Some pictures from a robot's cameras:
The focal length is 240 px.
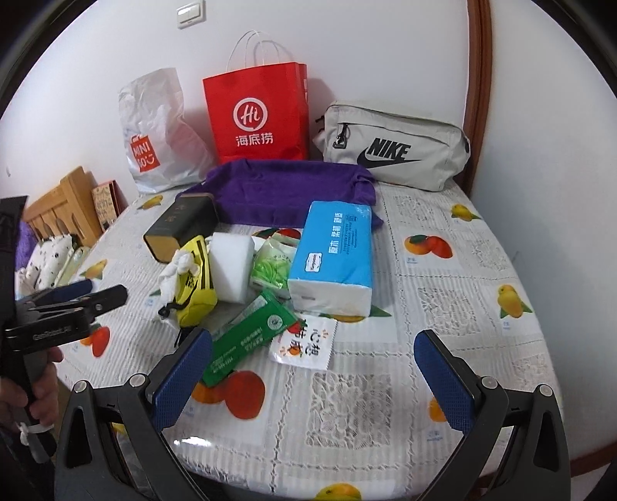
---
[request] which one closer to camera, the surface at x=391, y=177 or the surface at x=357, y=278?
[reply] surface at x=357, y=278
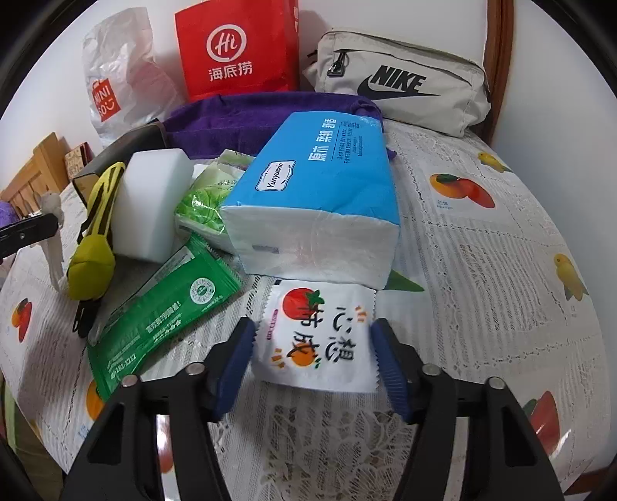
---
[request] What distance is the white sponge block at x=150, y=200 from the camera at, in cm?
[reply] 12.4
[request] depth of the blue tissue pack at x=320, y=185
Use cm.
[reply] 11.1
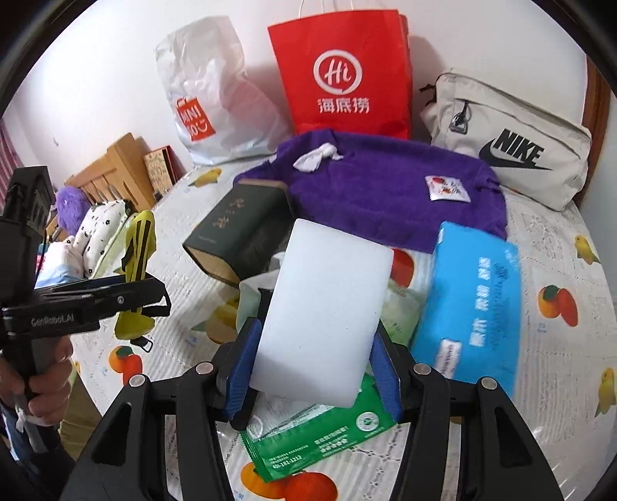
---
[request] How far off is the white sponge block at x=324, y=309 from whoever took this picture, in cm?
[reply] 10.2
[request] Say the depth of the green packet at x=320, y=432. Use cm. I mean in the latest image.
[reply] 15.1
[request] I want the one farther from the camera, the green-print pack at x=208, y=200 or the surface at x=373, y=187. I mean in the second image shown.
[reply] green-print pack at x=208, y=200
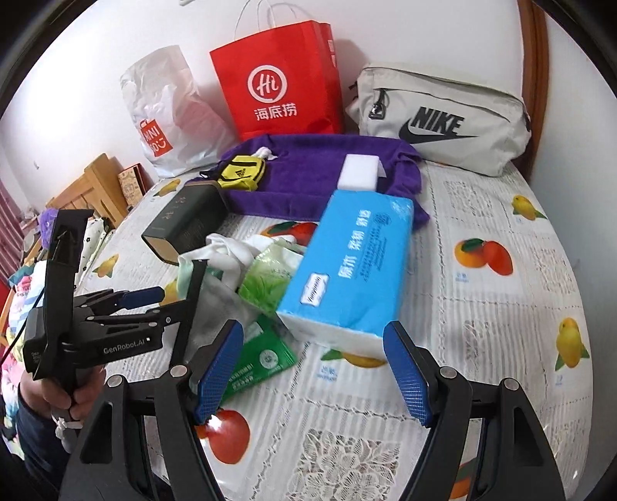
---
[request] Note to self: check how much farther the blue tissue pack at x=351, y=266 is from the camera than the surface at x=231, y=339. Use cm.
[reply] 8.6
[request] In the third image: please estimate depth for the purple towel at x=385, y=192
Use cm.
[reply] 31.7
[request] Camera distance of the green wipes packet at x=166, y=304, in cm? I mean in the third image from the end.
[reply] 11.9
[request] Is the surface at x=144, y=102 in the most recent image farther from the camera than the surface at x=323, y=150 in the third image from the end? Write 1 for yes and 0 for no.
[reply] 1
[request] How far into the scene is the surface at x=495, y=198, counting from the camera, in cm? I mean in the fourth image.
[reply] 29.0
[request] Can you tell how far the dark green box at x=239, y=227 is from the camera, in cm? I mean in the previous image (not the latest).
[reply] 23.1
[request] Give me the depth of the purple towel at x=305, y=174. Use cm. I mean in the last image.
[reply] 38.8
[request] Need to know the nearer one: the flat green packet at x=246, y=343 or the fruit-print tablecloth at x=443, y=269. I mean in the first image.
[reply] flat green packet
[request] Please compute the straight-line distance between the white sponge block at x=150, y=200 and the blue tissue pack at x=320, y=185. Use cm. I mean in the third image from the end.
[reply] 10.9
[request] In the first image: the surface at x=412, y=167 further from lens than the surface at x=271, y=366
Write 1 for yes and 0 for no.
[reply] 1
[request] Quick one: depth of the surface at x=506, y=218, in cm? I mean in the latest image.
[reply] 26.1
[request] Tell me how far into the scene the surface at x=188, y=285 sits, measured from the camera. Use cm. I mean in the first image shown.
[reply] 26.0
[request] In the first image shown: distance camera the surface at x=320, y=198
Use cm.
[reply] 44.9
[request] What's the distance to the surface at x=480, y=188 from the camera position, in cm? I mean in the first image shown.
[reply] 56.9
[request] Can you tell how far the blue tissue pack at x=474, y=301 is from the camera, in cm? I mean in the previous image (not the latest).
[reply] 14.4
